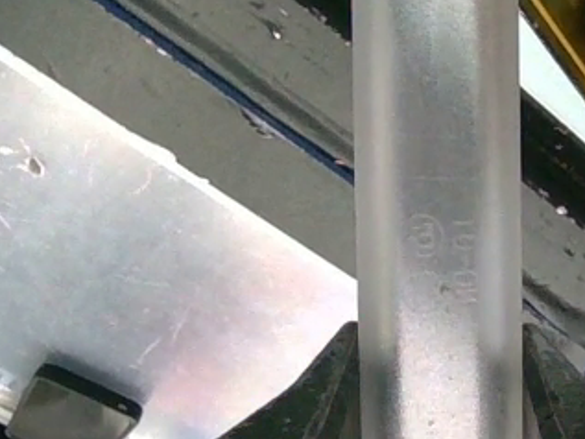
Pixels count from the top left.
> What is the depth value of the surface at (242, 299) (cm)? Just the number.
46.4
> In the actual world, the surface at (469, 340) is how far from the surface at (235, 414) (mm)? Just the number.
496
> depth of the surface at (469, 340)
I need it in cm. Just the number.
11.2
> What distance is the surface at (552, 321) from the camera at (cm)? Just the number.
38.7
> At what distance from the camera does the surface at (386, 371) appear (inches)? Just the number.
4.5
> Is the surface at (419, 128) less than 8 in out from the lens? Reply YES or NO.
YES
